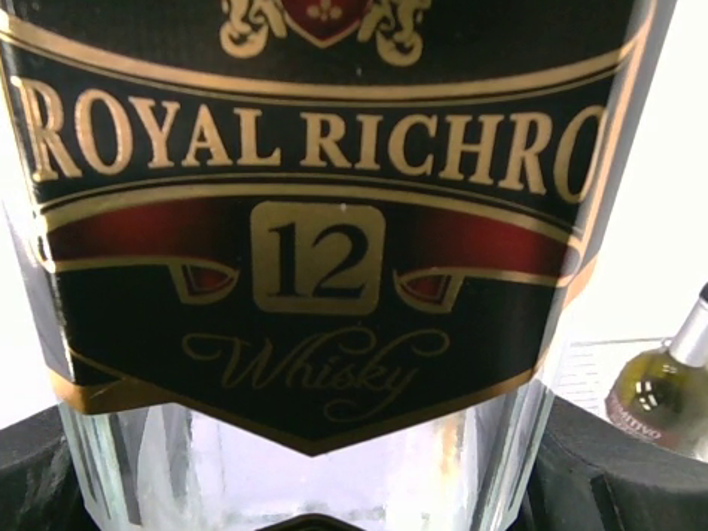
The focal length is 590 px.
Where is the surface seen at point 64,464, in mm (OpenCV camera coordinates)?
(-39, 27, 77)

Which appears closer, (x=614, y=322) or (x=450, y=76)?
(x=450, y=76)

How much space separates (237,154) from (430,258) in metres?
0.02

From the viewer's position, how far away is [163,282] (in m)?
0.06

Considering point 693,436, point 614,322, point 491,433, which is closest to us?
point 491,433

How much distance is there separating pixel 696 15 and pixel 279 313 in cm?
56.2

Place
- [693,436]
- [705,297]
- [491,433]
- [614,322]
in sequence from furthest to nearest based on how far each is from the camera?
[614,322], [693,436], [705,297], [491,433]

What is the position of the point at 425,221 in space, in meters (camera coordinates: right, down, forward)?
(0.007, -0.004, 0.060)

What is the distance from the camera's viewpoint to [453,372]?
6.9cm

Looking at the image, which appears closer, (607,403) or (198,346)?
(198,346)

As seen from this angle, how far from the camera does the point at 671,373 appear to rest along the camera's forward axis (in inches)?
18.17

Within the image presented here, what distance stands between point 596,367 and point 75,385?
2.114 feet

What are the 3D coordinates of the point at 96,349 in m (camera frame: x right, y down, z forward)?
(-0.029, 0.009, 0.065)

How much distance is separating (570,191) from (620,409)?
49.1cm

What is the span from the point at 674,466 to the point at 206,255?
6.3cm

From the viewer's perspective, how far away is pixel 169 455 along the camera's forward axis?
0.234 ft

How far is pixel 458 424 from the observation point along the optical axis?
72mm

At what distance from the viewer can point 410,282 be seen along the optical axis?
6.3cm

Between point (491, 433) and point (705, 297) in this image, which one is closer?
point (491, 433)

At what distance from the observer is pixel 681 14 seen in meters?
0.51

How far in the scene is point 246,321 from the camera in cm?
6.4

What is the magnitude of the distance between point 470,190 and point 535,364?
0.03 meters

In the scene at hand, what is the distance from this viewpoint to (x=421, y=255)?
62mm
